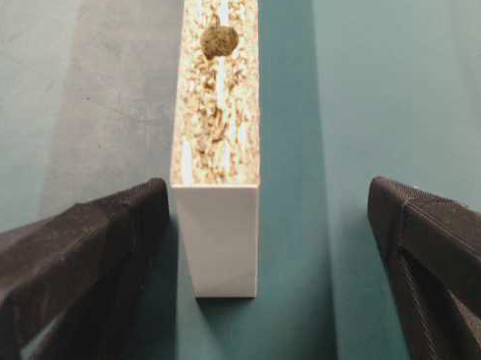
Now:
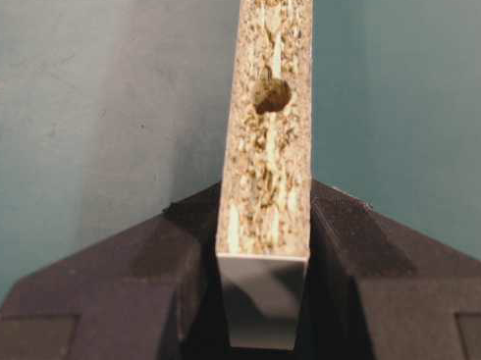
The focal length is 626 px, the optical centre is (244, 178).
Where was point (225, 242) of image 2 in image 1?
[178, 175]
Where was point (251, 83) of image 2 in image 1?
[200, 31]
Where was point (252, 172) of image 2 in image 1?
[203, 110]
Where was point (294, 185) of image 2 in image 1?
[244, 121]
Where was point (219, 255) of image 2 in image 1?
[173, 186]
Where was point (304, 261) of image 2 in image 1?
[255, 188]
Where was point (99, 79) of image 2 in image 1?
[47, 55]
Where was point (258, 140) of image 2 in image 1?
[208, 82]
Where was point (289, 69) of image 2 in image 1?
[236, 17]
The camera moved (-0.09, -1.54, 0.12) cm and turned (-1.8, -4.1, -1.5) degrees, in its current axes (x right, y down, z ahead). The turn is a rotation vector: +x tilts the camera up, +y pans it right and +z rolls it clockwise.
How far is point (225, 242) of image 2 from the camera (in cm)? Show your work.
Match in image 1: (178, 175)
Lens distortion: small
With the camera's turn undone = (178, 175) rotated by (1.8, 4.1, 1.5) degrees = (223, 154)
Shift in y = 154 − 242 = -88 px
Pixels from centre = 154 − 178 = -24 px
Depth = (focal length × move down − pixels from centre × move ahead) / shift = (626 × (-1.54) − (-24) × 0.12) / (-88) = (-964.04 − (-2.88)) / (-88) = -961.16 / (-88) = 10.9 cm
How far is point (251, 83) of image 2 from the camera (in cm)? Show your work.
Match in image 1: (200, 31)
Lens distortion: small
With the camera's turn undone = (200, 31) rotated by (1.8, 4.1, 1.5) degrees = (249, 10)
Shift in y = 10 − 83 = -73 px
Pixels from centre = 10 − 178 = -168 px
Depth = (focal length × move down − pixels from centre × move ahead) / shift = (626 × (-1.54) − (-168) × 0.12) / (-73) = (-964.04 − (-20.16)) / (-73) = -943.88 / (-73) = 12.9 cm
